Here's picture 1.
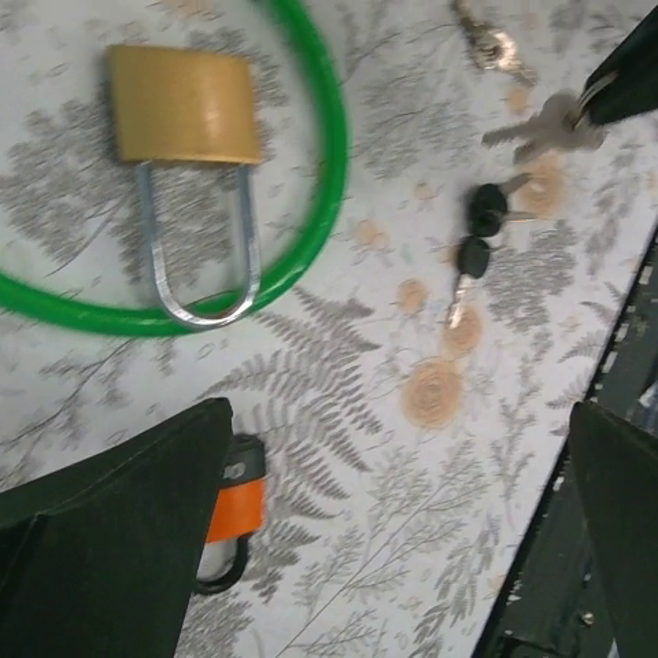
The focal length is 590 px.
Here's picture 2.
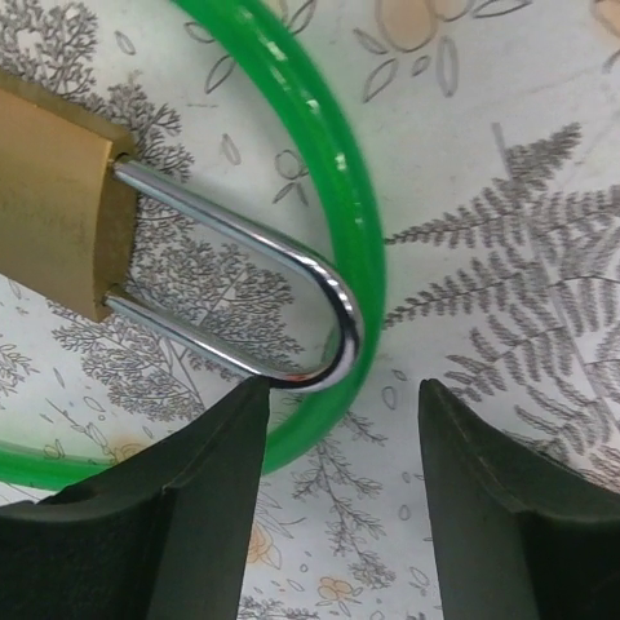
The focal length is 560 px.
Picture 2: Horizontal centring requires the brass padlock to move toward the right.
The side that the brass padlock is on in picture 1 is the left.
